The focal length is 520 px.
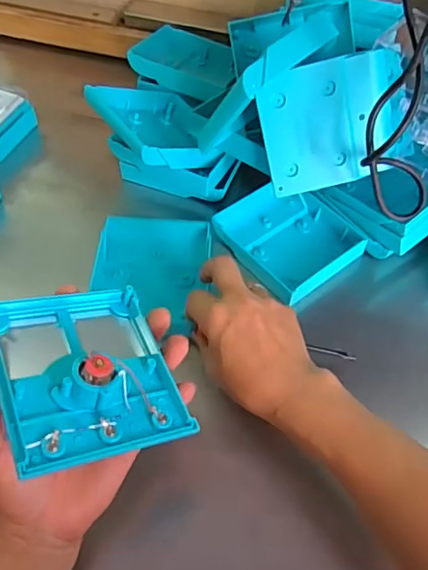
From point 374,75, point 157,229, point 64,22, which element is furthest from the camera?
point 64,22

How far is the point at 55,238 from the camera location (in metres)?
0.525

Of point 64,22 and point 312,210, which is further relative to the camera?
point 64,22

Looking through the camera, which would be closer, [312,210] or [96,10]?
[312,210]

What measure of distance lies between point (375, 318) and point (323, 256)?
8.2 cm

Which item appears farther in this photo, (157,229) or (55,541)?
(157,229)

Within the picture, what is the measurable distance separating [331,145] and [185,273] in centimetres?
17.3

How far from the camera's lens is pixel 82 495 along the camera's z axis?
0.315m

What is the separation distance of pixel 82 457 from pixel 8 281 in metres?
0.278

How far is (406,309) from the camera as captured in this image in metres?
0.481

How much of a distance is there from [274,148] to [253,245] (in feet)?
0.310

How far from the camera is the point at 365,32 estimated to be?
19.49 inches

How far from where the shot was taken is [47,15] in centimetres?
66.7

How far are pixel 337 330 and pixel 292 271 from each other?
7.4cm

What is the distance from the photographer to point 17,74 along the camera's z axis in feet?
2.582

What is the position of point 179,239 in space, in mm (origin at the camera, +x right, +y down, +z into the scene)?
(-33, -41, 503)

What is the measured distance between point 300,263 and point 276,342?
0.162 meters

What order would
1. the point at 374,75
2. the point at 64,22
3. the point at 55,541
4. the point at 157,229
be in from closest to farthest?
the point at 55,541 < the point at 374,75 < the point at 157,229 < the point at 64,22

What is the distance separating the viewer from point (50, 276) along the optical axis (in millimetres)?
507

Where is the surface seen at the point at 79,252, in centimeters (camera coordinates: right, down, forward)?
(-13.1, -3.0, 51.6)

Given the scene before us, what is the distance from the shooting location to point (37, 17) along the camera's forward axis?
2.208ft

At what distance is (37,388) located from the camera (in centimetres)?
28.9

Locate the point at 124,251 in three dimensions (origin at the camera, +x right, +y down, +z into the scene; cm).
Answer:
(-8.2, -2.9, 49.1)
